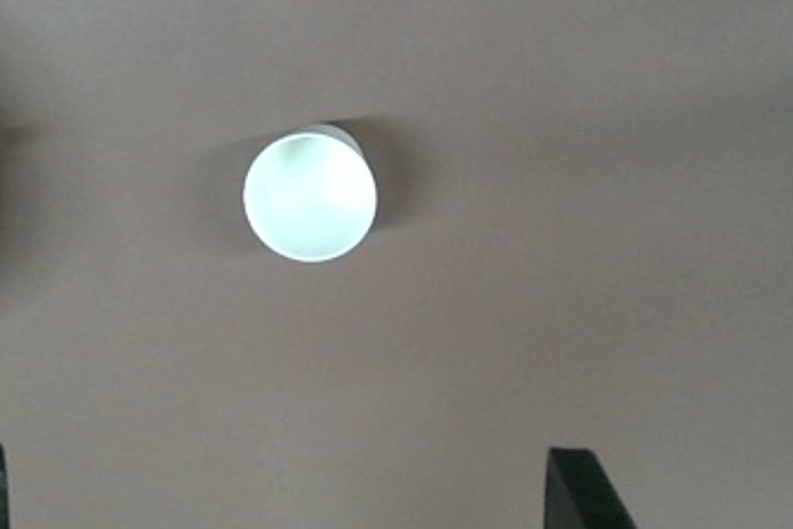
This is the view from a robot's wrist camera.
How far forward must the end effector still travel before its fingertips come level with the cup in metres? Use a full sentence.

Along the tool axis, the cup sits beyond the tool tip by 0.394 m.

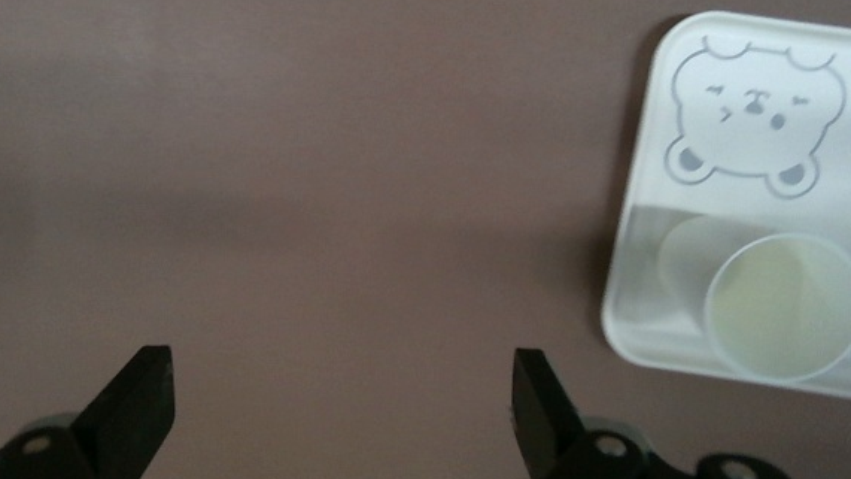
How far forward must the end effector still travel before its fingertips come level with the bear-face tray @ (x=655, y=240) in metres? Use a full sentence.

Along the tool axis, the bear-face tray @ (x=655, y=240) sits beyond the tool tip by 0.198 m.

